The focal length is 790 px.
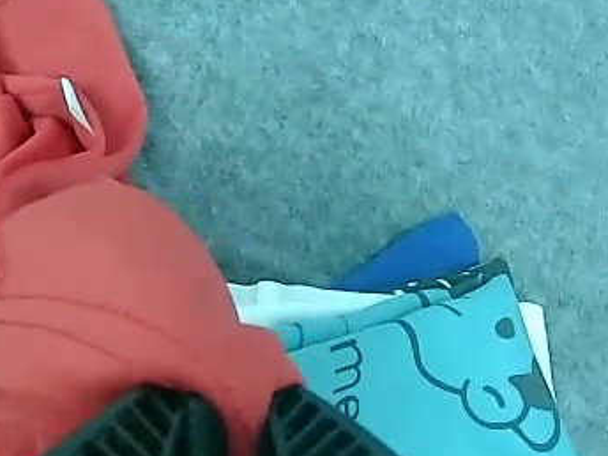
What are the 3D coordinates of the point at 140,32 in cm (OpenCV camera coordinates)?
(-6.8, -8.1, 33.3)

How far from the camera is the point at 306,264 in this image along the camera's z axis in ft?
1.188

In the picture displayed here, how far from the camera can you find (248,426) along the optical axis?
12.5 cm

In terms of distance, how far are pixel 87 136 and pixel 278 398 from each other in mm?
190

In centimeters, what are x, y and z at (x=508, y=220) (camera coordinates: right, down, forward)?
(10.9, -0.4, 42.9)

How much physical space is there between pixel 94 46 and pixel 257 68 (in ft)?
0.267

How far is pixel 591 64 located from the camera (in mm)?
475

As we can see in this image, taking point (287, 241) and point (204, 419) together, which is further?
point (287, 241)

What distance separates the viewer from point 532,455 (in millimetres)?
322

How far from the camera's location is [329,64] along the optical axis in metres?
0.381

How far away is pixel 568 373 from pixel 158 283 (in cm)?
35.8

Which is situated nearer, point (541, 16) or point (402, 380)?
point (402, 380)

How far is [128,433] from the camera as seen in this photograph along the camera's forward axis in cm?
10.9

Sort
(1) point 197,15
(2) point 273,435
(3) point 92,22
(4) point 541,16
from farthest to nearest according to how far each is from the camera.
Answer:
(4) point 541,16, (1) point 197,15, (3) point 92,22, (2) point 273,435

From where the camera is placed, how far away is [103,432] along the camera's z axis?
10.9cm

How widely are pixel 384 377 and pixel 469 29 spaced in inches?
8.40

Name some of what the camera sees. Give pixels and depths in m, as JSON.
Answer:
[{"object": "teal shirt", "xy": [451, 375], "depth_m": 0.321}, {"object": "small white tag", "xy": [71, 101], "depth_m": 0.286}]

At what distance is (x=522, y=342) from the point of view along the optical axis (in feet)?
1.093
